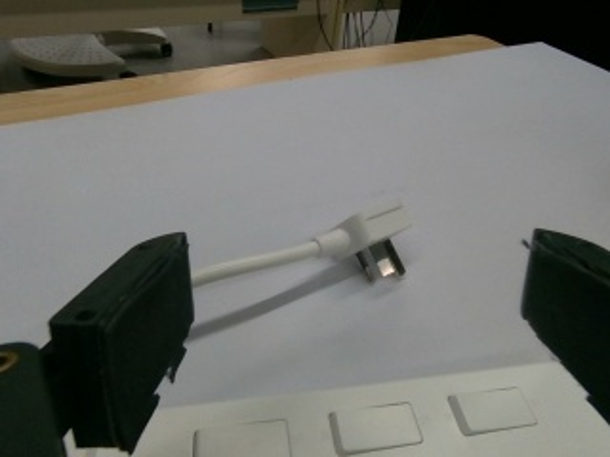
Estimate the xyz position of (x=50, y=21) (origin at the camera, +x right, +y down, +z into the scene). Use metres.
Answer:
(-0.710, -0.578, 1.160)

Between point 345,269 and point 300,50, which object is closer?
point 345,269

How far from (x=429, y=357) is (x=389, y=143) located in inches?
7.25

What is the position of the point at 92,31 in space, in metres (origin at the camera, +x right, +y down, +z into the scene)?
(-0.631, -0.586, 1.233)

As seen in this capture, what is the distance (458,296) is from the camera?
216 millimetres

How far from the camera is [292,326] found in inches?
7.62

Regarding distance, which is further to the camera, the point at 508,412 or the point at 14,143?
the point at 14,143

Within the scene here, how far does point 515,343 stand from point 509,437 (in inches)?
2.65

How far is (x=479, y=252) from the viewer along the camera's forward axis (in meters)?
0.24

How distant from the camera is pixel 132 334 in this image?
6.9cm

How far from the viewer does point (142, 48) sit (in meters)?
1.93

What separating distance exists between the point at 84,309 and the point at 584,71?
0.60m

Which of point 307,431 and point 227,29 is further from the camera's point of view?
point 227,29

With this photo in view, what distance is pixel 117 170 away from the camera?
26.7 centimetres

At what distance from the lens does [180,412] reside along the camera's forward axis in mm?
136

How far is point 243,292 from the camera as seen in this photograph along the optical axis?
0.21m

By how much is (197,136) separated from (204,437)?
226 mm

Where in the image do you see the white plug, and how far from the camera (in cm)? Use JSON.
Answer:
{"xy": [378, 235], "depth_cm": 19.9}
